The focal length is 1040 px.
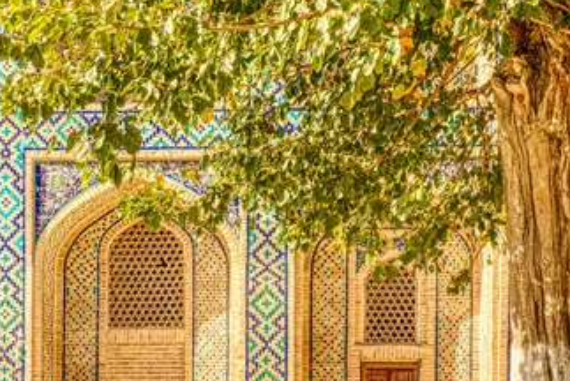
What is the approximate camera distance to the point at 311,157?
732 cm

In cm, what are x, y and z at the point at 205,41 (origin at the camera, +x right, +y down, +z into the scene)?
(-41, -77, 539)

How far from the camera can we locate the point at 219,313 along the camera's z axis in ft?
41.2

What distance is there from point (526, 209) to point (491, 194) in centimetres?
220

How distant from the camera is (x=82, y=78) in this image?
5.70 metres

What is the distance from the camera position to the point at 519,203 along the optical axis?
6.03 meters

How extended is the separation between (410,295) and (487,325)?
1045 millimetres

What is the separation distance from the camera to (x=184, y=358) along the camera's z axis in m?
12.6

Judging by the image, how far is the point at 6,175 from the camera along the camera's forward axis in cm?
1229

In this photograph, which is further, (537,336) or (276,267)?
(276,267)

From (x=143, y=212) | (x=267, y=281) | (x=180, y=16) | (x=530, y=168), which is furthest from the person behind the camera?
(x=267, y=281)

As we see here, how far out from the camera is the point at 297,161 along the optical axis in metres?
7.29

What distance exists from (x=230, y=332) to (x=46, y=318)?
221 cm

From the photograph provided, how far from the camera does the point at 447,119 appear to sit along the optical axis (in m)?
7.28

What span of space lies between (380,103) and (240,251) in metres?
5.32

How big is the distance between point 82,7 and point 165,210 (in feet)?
6.65

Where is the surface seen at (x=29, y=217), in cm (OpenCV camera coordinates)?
(-302, 32, 1219)

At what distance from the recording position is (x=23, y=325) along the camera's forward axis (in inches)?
473

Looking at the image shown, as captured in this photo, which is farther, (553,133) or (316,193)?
(316,193)

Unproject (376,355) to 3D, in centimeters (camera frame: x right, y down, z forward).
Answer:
(111, 199, 1246)

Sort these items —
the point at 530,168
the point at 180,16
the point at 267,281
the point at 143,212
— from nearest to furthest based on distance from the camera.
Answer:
the point at 180,16 < the point at 530,168 < the point at 143,212 < the point at 267,281

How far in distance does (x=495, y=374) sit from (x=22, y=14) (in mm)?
8104

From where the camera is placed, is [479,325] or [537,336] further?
[479,325]
